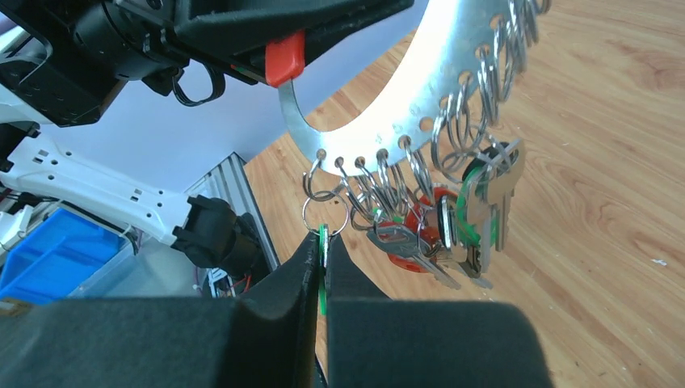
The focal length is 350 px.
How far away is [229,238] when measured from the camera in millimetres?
509

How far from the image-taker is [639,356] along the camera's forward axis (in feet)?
0.97

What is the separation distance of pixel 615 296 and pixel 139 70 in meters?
0.44

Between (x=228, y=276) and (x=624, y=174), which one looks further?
(x=228, y=276)

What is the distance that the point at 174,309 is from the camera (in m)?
0.03

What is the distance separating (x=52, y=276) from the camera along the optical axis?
2.491ft

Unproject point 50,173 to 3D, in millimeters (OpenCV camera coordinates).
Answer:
(-328, -21, 391)

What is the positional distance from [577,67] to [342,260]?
1.770 ft

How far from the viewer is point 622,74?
1.461ft

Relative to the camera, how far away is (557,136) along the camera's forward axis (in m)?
0.44

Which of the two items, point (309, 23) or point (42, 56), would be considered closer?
point (309, 23)

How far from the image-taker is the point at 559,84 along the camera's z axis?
1.583 ft

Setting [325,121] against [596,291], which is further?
[325,121]

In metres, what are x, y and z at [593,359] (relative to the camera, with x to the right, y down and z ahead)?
(0.228, 0.150, 0.308)

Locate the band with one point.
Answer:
(420,88)

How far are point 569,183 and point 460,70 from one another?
382 mm

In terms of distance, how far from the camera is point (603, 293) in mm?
331

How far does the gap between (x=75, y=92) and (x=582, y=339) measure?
45.4 cm
